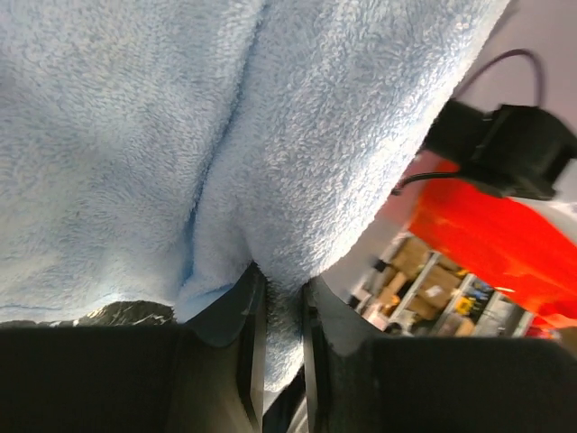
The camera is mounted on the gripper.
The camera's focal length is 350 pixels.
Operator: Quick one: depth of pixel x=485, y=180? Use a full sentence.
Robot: Relative to the camera, pixel x=485, y=180 sits at a depth of 13.8 in.
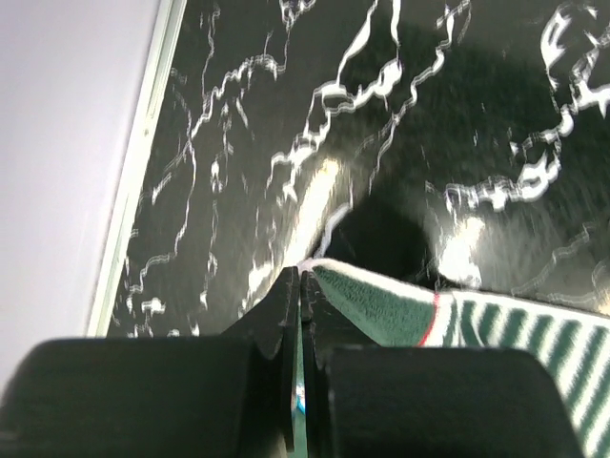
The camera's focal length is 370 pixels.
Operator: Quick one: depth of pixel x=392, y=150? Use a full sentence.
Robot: Relative to the camera, pixel x=392, y=150 sits at a depth of 9.2 in.
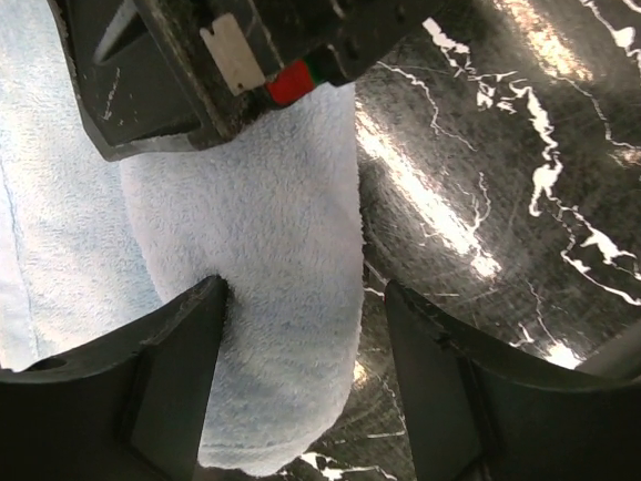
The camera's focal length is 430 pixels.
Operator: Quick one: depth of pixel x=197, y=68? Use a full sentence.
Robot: Relative to the camera, pixel x=197, y=68 sits at a depth of 2.5 in.
